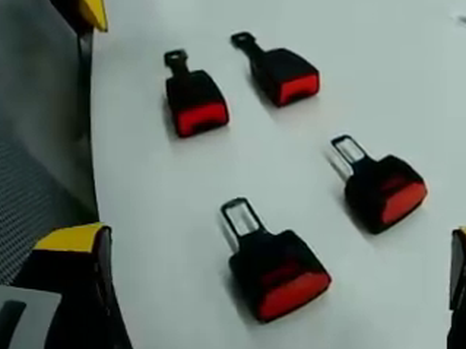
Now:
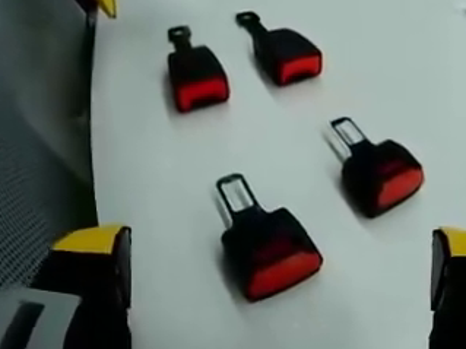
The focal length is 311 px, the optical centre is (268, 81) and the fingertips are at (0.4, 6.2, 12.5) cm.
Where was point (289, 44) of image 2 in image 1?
[287, 64]
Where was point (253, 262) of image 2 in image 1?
[262, 284]
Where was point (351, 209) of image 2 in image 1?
[356, 226]
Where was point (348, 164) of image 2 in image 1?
[350, 182]
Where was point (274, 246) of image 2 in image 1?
[281, 268]
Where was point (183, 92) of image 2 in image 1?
[182, 118]
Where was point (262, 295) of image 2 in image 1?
[272, 317]
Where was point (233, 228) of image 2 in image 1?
[239, 252]
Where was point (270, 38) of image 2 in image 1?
[267, 59]
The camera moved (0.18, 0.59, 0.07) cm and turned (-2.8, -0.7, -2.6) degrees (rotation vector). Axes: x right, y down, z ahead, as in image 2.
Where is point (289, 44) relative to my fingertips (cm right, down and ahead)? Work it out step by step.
In image 1: (287, 64)
Lens distortion: small
With the camera's turn undone = (287, 64) rotated by (2.8, 0.7, 2.6) degrees = (292, 50)
Parallax in y = 50 - 44 = 6 px, too small to triangulate
Depth: about 31.5 cm
Right of the camera = (x - centre x) * depth / focal length = (289 - 268) * 31.5 / 311 = 2.1 cm
Down from the camera = (y - centre y) * depth / focal length = (44 - 81) * 31.5 / 311 = -3.7 cm
From the fingertips = (right, down, depth) - fingertips = (2.1, -3.7, 31.5) - (0.4, 6.2, 12.5) = (1.7, -9.9, 19.0) cm
Between the fingers? no
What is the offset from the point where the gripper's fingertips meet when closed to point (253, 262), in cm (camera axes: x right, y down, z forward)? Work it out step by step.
In image 1: (262, 284)
Lens distortion: too large to triangulate
Depth: about 15.4 cm
Right of the camera: about -0.9 cm
Down from the camera: about 10.2 cm
From the fingertips = (right, down, depth) - fingertips = (-0.9, 10.2, 15.4) - (0.4, 6.2, 12.5) = (-1.3, 4.0, 2.9) cm
Between the fingers? no
